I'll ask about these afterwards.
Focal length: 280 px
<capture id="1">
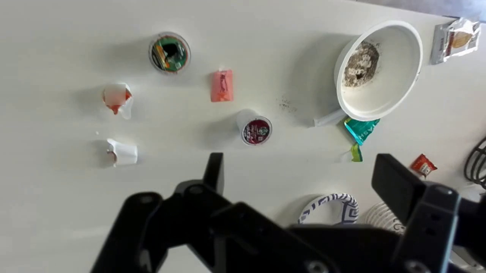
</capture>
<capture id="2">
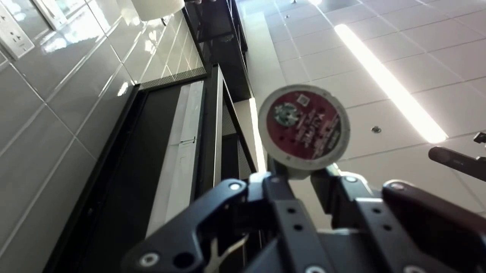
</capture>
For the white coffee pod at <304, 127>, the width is 1.8 in.
